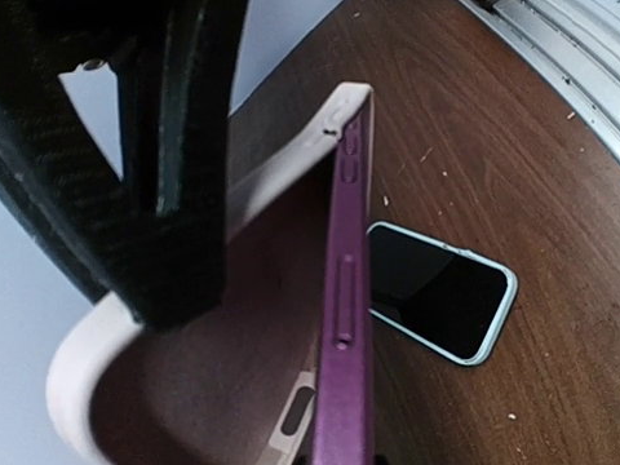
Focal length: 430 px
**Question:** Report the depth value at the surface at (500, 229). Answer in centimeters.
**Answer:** ~30.8cm

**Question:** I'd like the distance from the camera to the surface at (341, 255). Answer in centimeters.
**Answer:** ~7.2cm

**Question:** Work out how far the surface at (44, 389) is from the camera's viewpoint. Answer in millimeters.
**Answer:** ~563mm

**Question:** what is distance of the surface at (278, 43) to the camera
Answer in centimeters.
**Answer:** ~68.8cm

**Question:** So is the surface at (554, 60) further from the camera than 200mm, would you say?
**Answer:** Yep

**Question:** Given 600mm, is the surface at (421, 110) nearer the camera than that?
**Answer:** Yep

